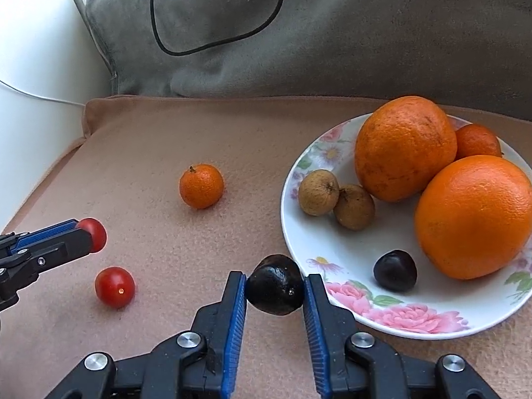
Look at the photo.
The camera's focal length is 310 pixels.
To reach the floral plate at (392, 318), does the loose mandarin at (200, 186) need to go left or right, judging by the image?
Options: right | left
right
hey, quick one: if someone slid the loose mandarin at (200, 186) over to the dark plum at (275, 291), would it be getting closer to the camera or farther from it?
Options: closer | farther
closer
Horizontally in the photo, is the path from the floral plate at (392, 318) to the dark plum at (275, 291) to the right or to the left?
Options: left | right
left
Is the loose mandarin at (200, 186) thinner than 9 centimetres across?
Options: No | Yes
Yes
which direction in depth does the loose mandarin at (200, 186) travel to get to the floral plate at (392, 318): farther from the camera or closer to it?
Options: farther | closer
closer
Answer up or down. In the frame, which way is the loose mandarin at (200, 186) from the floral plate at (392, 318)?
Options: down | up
up
